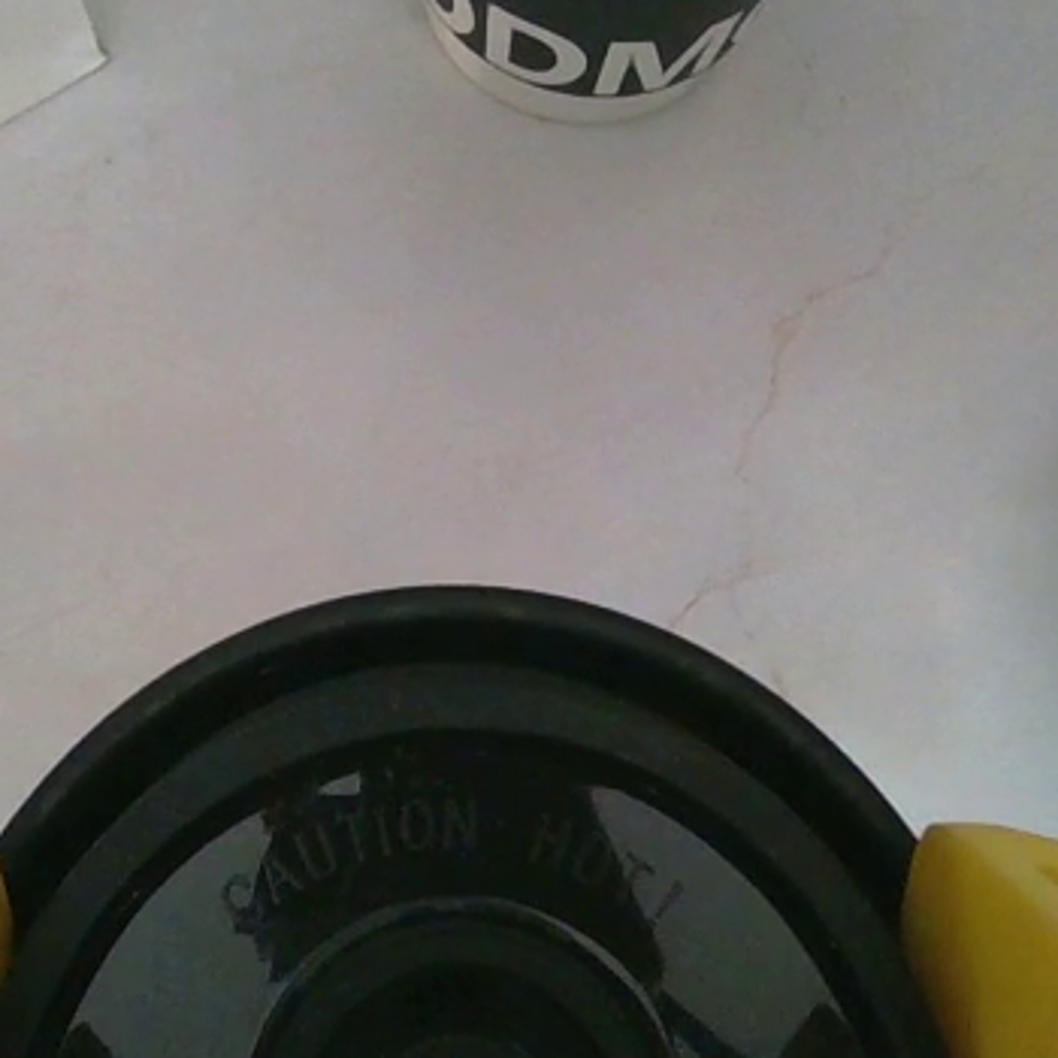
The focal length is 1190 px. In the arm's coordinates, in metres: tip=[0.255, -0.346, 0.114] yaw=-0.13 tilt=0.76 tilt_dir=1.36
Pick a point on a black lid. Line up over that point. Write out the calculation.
Black lid: pixel (445, 965)
Going straight down, the gripper lands at: (450, 891)
Gap right in the image ~ -0.001 m
Gap up in the image ~ -0.004 m
Image right, in the arm's axes = (cos(yaw), sin(yaw)) = (cos(-0.13), sin(-0.13)) = (0.992, -0.130)
Image up, in the arm's axes = (-sin(yaw), cos(yaw)) = (0.130, 0.992)
Move = gap right * image right + gap up * image up = -0.001 * (0.992, -0.130) + (-0.004) * (0.130, 0.992) = (-0.002, -0.004) m
Goal = tip + move = (0.255, -0.346) + (-0.002, -0.004) = (0.253, -0.350) m
Length of the move = sqrt((-0.002)**2 + (-0.004)**2) = 0.004 m
Already lined up (within 0.02 m)? 0.004 < 0.02, so yes
